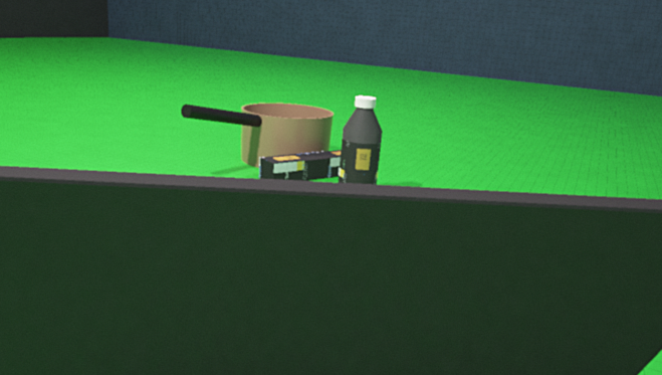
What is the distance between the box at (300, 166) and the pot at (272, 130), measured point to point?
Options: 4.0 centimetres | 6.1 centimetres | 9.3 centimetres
9.3 centimetres
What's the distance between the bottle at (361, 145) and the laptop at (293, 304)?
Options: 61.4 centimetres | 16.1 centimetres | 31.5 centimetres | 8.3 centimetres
61.4 centimetres
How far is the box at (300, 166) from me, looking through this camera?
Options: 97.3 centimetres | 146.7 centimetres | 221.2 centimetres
97.3 centimetres
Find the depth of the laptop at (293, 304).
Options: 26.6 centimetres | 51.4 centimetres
26.6 centimetres
